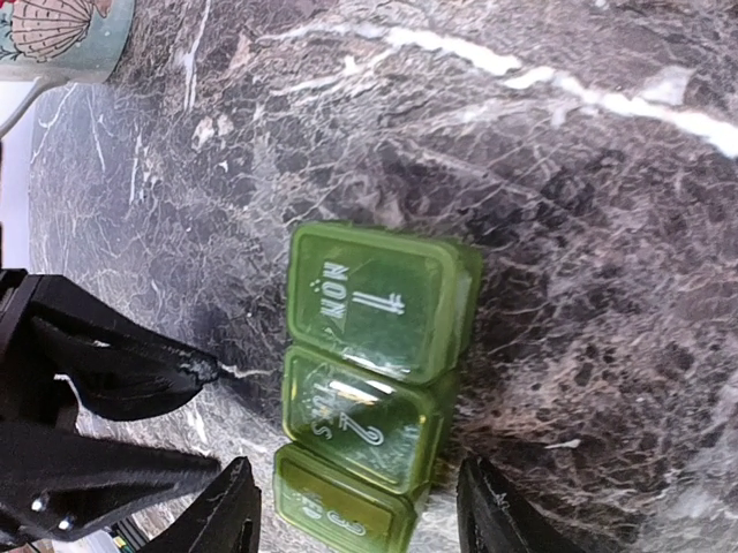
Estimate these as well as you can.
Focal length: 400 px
1. How much extra distance from the camera does the spot at 216,417 have compared with the spot at 273,70? (Unit: centimetres)
4.2 centimeters
2. Which is closer to where the photo was taken from, the spot at 550,320 or the spot at 239,357?
the spot at 550,320
3. Distance, the spot at 239,357 to the spot at 216,417? (Unit: centimetres)
4.0 centimeters
4. How much distance separates the camera from the spot at 477,447? (Unit: centimetres)
9.3 centimeters
5. How far does the camera sit from the spot at 564,497? (Unit: centimetres)
8.0 centimeters
